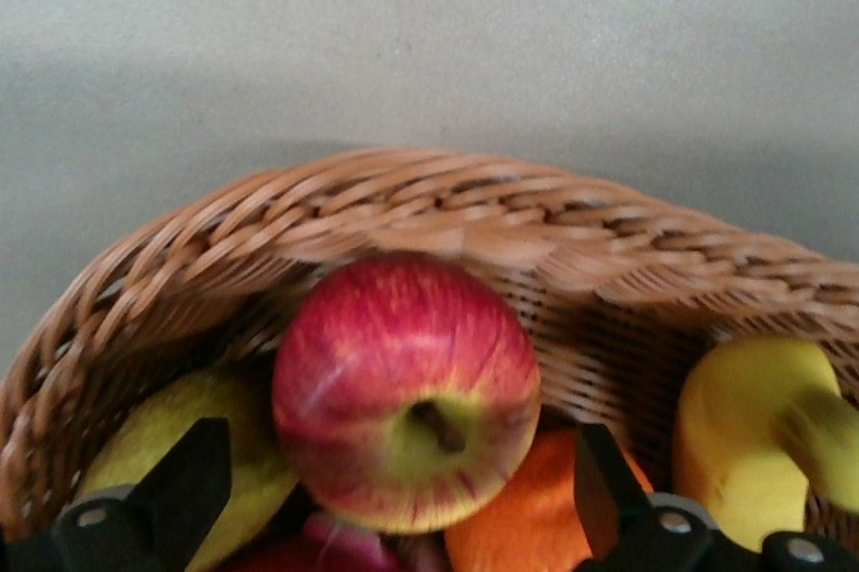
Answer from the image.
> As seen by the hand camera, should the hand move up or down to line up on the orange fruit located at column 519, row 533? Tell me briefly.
Direction: down.
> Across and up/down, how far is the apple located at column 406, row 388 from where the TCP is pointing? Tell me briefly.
Correction is 0.3 cm to the right and 3.1 cm up.
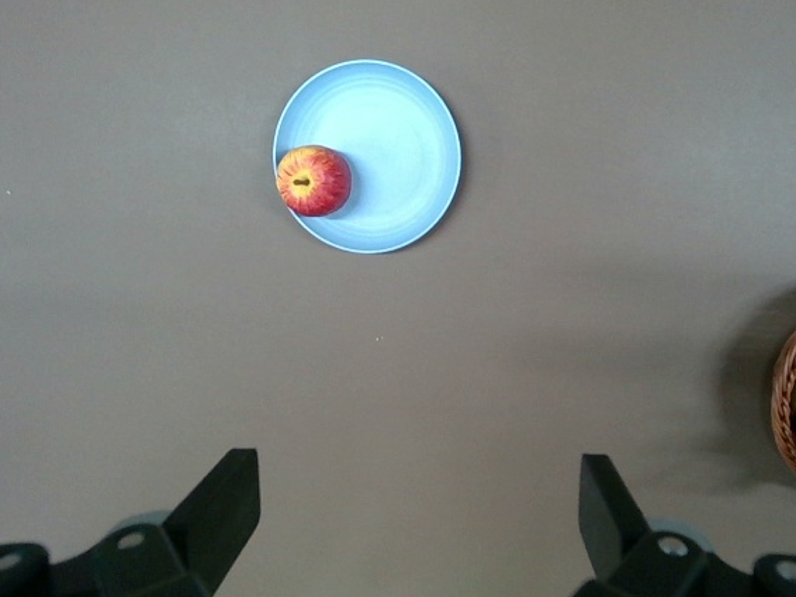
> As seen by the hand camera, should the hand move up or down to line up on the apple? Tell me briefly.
Direction: up.
